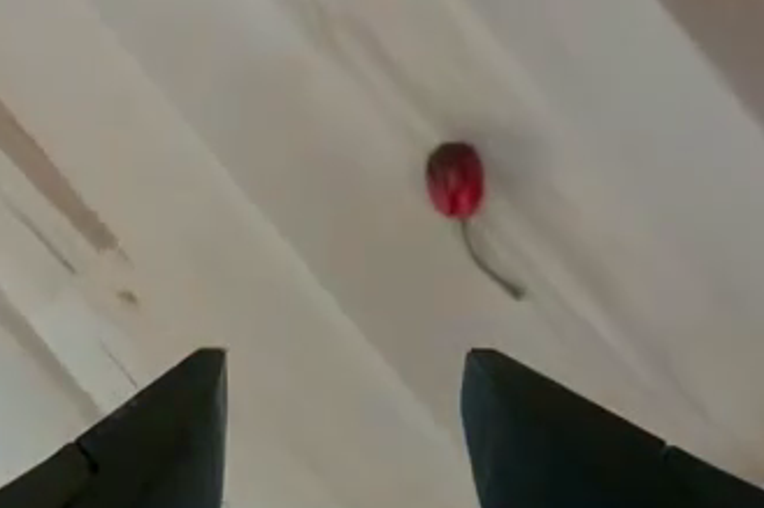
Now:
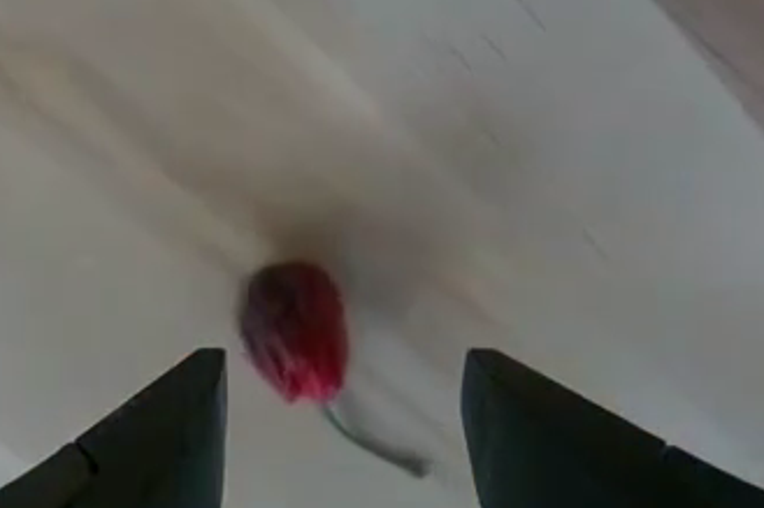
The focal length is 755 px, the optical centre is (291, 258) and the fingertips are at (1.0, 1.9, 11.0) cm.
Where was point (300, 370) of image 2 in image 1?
[457, 190]
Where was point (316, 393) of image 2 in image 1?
[463, 209]
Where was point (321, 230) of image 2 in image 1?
[475, 130]
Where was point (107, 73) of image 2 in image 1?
[376, 32]
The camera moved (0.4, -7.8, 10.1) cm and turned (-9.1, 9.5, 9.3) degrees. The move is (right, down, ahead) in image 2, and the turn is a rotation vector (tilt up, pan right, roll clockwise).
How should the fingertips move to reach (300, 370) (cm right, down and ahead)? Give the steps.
Same point in image 1: (457, 190)
Lens distortion: small
With the camera's turn undone = (457, 190) rotated by (9.1, -9.5, -9.3) degrees = (310, 53)
Shift in y = 53 − 370 = -317 px
Pixels from centre = 53 − 258 = -205 px
Depth = (focal length × move down − pixels from centre × move ahead) / shift = (755 × (-7.8) − (-205) × 10.1) / (-317) = (-5889 − (-2070.5)) / (-317) = -3818.5 / (-317) = 12.0 cm
Right of the camera = (x − centre x) × depth / focal length = (300 − 291) × 12.0 / 755 = 0.1 cm
Down from the camera = (y − centre y) × depth / focal length = (370 − 258) × 12.0 / 755 = 1.8 cm
From the fingertips = (right, down, depth) − fingertips = (0.1, 1.8, 12.0) − (1.0, 1.9, 11.0) = (-0.9, -0.1, 1.0) cm
Is that point where the fingertips would close? maybe
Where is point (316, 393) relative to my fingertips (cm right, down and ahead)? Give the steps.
Same point in image 1: (463, 209)
Lens distortion: small
With the camera's turn undone = (463, 209) rotated by (9.1, -9.5, -9.3) degrees = (318, 72)
Shift in y = 72 − 393 = -321 px
Pixels from centre = 72 − 258 = -186 px
Depth = (focal length × move down − pixels from centre × move ahead) / shift = (755 × (-7.8) − (-186) × 10.1) / (-321) = (-5889 − (-1878.6)) / (-321) = -4010.4 / (-321) = 12.5 cm
Right of the camera = (x − centre x) × depth / focal length = (316 − 291) × 12.5 / 755 = 0.4 cm
Down from the camera = (y − centre y) × depth / focal length = (393 − 258) × 12.5 / 755 = 2.2 cm
From the fingertips = (right, down, depth) − fingertips = (0.4, 2.2, 12.5) − (1.0, 1.9, 11.0) = (-0.6, 0.3, 1.5) cm
Is that point where the fingertips would close? maybe
